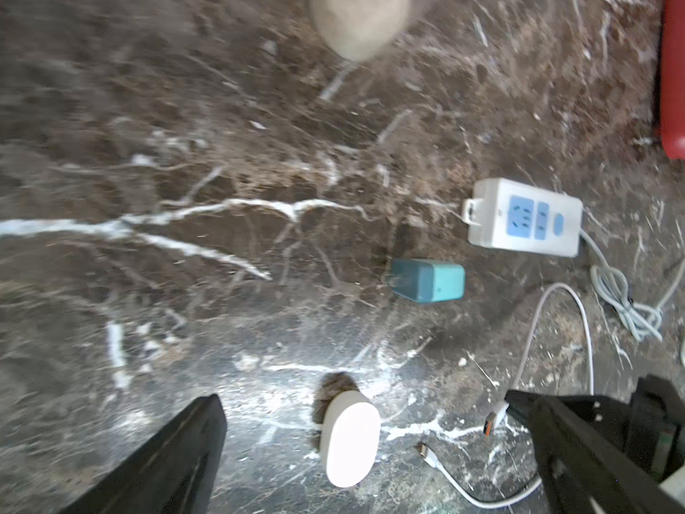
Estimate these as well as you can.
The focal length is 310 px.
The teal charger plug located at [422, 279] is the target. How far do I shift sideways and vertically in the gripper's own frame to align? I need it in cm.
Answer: Move the gripper 3.6 centimetres right and 4.4 centimetres down.
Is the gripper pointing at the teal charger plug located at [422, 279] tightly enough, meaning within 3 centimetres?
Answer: No.
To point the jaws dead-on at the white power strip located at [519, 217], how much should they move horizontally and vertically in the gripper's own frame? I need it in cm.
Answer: Shift 13.4 centimetres right and 2.9 centimetres down.
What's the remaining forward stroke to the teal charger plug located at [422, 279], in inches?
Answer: Something like 5.1 inches.
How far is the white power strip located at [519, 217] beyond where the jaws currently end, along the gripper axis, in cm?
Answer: It's 20.2 centimetres.
